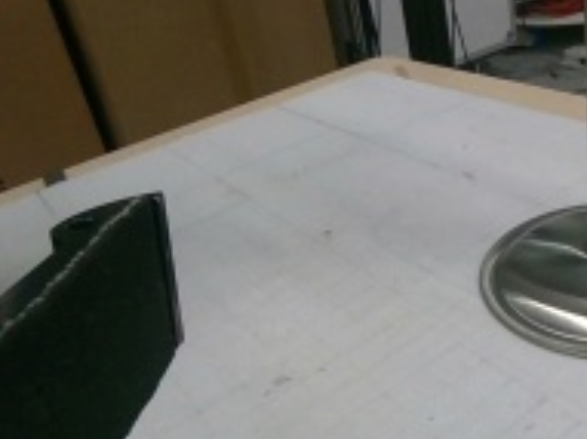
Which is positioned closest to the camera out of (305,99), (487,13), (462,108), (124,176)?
(462,108)

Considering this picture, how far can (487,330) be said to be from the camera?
1.107 ft

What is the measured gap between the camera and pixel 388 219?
1.535 ft

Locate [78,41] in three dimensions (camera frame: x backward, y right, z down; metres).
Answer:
(-1.873, -0.554, -0.472)

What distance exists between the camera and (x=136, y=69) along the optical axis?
1923mm

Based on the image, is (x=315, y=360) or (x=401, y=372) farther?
(x=315, y=360)

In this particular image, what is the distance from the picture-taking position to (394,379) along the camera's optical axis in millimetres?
325

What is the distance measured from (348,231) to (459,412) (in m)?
0.190

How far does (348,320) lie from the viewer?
0.376 m

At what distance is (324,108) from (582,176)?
1.063 ft

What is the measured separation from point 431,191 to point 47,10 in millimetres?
1602

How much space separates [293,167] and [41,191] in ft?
0.813

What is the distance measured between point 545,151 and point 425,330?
0.745 ft

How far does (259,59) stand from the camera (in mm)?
2069

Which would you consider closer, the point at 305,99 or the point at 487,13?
the point at 305,99

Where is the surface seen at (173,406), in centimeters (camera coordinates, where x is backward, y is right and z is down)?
(-35.3, -5.7, 9.3)

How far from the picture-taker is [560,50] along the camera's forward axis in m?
2.754

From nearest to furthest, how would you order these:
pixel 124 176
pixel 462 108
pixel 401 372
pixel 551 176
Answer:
1. pixel 401 372
2. pixel 551 176
3. pixel 462 108
4. pixel 124 176

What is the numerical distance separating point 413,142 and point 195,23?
4.953 feet

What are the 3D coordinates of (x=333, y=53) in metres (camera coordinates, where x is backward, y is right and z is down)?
(-2.179, 0.135, -0.543)

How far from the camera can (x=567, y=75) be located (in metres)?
2.474

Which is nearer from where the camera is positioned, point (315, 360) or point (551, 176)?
point (315, 360)

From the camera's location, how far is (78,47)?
1.886 metres
